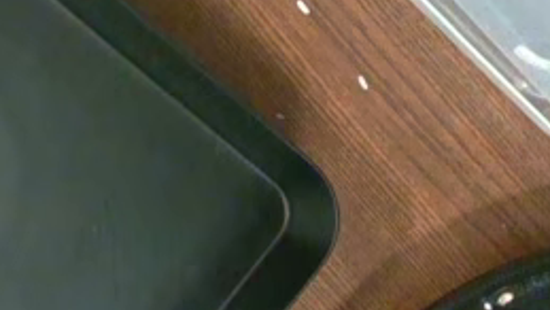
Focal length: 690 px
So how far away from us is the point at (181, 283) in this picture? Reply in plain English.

The depth is 27.2 cm.

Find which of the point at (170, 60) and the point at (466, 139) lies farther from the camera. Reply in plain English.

It would be the point at (466, 139).

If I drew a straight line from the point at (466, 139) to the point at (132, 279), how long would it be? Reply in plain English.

Close to 15.2 cm.

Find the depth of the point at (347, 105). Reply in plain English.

28.9 cm, roughly.

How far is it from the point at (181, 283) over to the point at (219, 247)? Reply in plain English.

Estimated: 2.1 cm.

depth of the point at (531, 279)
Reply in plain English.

I'd say 29.6 cm.

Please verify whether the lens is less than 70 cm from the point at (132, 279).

Yes

